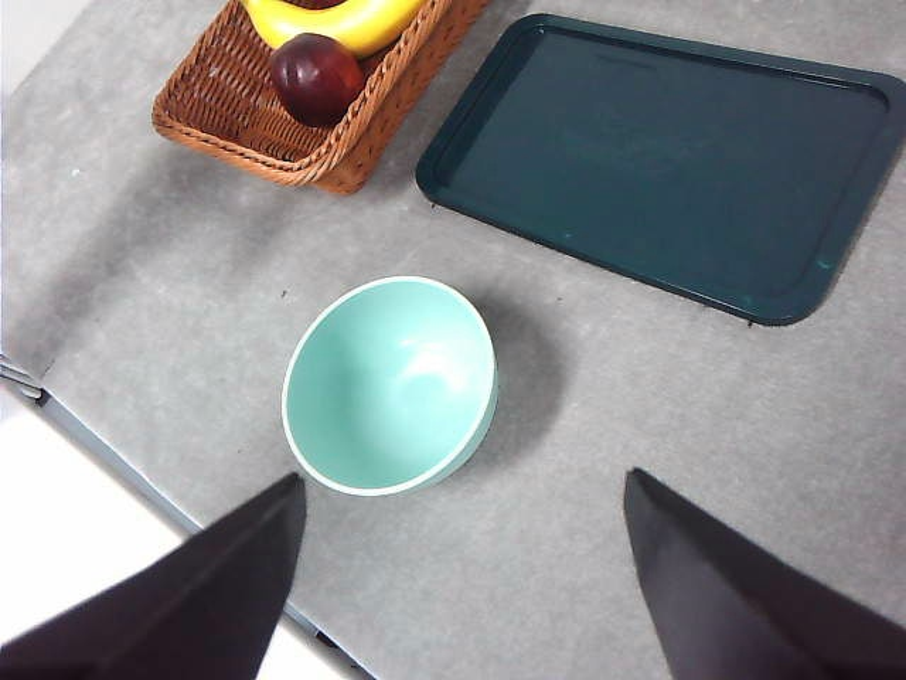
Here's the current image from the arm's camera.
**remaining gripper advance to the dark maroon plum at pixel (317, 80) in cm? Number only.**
37.0

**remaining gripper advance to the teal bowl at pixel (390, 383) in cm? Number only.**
24.1

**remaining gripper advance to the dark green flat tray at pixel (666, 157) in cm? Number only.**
29.4

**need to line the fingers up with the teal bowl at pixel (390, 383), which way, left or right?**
left

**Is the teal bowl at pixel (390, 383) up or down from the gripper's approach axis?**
down

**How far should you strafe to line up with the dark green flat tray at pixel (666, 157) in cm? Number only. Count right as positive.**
12.1

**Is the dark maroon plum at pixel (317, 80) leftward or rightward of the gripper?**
left

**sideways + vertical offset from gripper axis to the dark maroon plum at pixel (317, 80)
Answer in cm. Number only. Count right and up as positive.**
[-10.1, 7.8]

